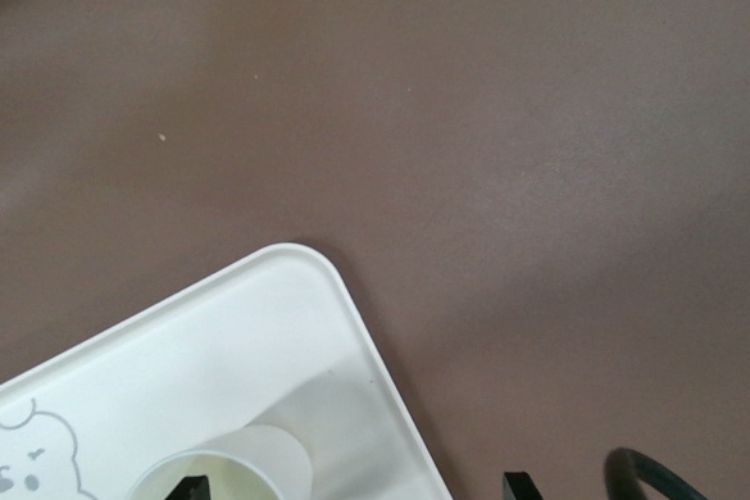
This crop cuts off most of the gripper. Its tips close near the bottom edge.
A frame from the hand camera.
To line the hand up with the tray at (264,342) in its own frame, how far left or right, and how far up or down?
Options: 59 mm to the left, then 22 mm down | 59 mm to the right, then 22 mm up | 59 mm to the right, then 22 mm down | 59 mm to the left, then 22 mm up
59 mm to the left, then 22 mm up

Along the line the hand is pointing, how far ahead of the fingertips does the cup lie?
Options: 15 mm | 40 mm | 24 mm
40 mm

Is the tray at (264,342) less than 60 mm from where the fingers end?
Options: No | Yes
No

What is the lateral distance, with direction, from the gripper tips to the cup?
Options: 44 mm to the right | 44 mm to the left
44 mm to the left

